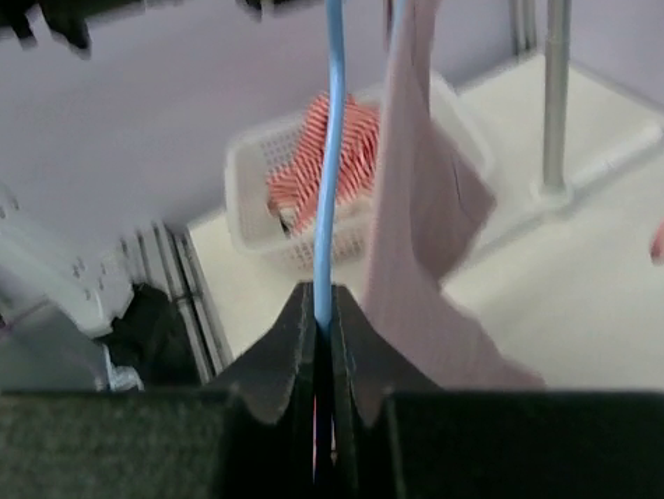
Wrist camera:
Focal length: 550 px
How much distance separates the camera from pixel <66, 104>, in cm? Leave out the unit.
75
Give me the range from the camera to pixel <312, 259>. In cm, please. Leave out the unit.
77
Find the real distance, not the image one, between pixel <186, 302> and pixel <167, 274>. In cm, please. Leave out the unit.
8
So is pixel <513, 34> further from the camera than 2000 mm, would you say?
No.
